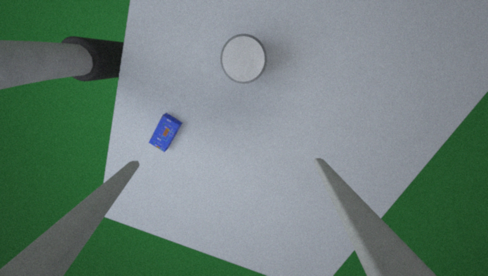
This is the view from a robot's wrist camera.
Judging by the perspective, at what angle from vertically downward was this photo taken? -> 21°
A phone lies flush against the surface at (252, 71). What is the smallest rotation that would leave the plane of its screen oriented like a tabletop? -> 0°
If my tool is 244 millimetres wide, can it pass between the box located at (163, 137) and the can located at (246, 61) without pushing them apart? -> No
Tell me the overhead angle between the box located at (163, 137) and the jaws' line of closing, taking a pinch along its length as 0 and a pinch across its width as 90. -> 56°
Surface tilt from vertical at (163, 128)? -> 90°
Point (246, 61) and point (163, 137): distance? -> 274 millimetres
